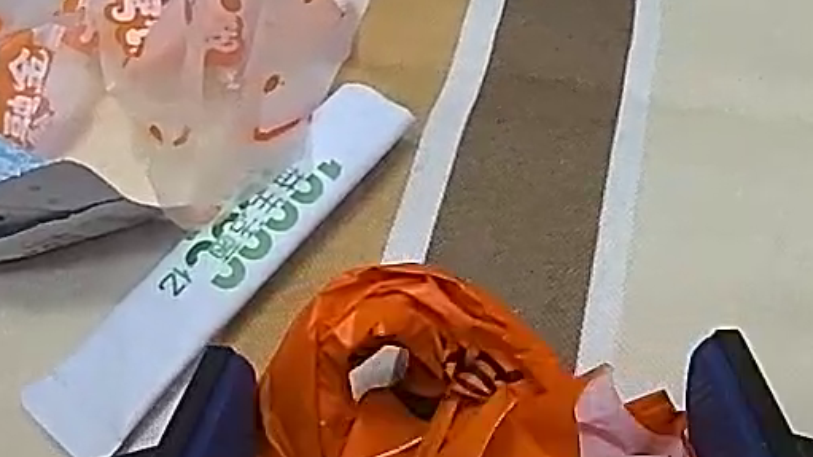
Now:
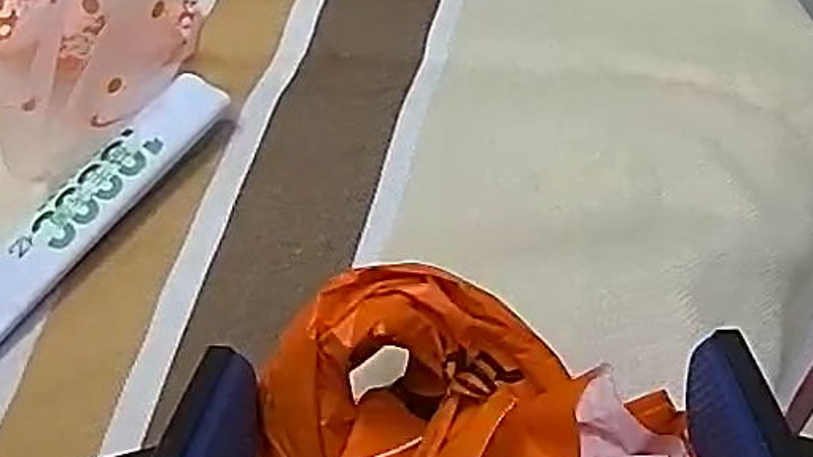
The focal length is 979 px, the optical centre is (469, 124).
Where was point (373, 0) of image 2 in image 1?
[557, 15]
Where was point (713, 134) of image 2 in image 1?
out of view
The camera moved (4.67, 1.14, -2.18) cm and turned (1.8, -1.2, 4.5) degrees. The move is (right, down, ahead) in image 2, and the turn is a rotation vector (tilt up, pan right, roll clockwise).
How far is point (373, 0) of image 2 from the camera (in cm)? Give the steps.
Same point in image 1: (557, 15)
Lens distortion: small
With the camera's turn undone = (557, 15) rotated by (-1.8, 1.2, -4.5) degrees = (570, 38)
Shift in x = 570 - 373 = 197 px
Pixels from centre = 570 - 469 = 101 px
Depth = (focal length * move right - pixels from centre * move ahead) / shift = (979 * 4.67 - 101 * (-2.18)) / 197 = (4571.93 - (-220.18)) / 197 = 4792.11 / 197 = 24.3 cm
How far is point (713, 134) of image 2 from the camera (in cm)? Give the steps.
Same point in image 1: out of view, so can't triangulate
Estimated depth: about 19.1 cm
